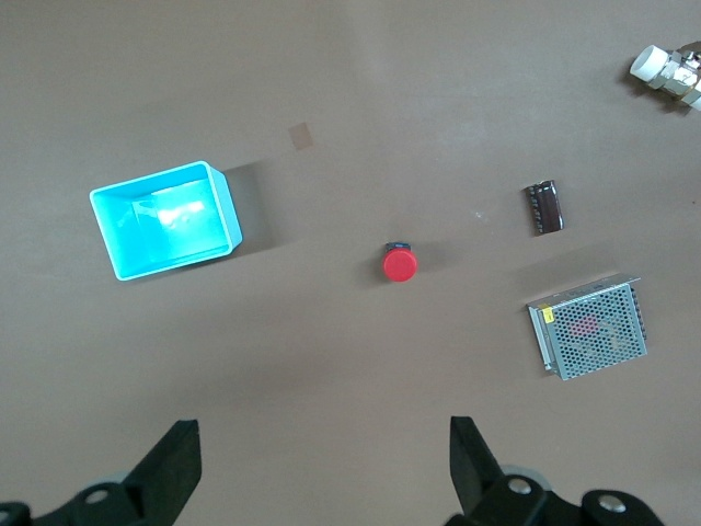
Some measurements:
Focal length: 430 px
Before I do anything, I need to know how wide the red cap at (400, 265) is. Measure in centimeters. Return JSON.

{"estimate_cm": 3.8}

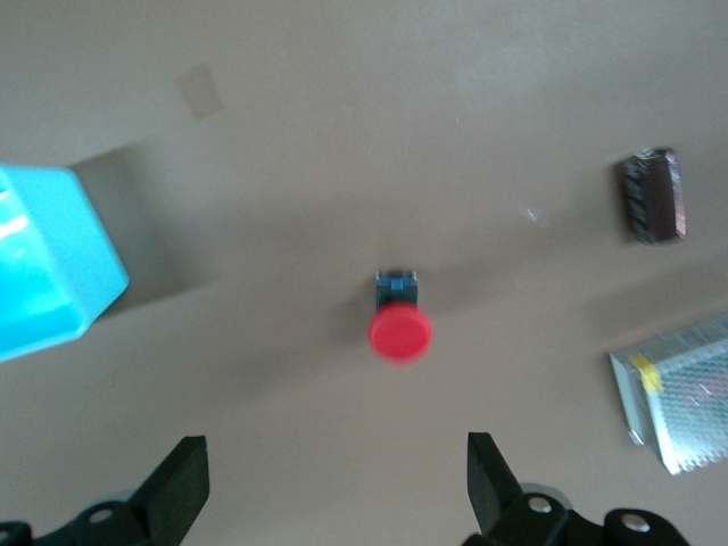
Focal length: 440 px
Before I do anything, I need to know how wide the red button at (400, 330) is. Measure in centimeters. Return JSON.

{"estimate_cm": 3.8}

